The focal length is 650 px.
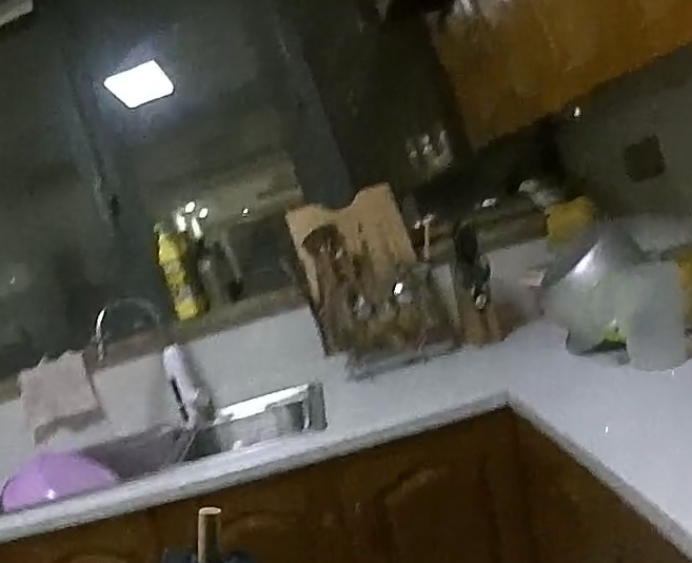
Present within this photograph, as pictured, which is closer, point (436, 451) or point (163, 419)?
point (436, 451)

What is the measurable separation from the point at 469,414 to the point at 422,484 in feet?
0.513

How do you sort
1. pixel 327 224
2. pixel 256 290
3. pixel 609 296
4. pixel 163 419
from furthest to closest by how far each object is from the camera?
1. pixel 256 290
2. pixel 163 419
3. pixel 327 224
4. pixel 609 296

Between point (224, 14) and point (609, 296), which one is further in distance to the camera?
point (224, 14)

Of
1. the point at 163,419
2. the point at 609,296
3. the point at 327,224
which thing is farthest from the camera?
the point at 163,419

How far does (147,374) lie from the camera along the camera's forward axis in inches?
65.76

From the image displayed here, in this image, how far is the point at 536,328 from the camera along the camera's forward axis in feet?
5.117

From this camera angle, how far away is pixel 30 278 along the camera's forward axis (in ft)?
5.941

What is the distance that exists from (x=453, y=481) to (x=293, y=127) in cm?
111.6

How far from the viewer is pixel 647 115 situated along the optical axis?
53.18 inches

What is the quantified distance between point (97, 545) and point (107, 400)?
23.44 inches

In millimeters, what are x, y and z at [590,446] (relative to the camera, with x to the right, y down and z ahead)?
(331, 200, 799)

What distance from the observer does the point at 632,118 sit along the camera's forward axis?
1.420m

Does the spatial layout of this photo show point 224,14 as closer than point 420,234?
No

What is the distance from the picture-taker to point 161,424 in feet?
5.477

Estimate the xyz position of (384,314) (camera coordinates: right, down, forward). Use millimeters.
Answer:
(92, 76, 1526)

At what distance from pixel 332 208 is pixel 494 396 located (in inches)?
33.51

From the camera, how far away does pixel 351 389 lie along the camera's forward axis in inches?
58.79

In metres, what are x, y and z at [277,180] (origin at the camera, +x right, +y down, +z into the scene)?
(-0.188, -0.290, 1.848)

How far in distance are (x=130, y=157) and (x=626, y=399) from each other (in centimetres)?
149.5

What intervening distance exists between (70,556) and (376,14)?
1.682 meters

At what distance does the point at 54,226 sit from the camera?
1817mm

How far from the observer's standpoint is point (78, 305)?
181.4 centimetres
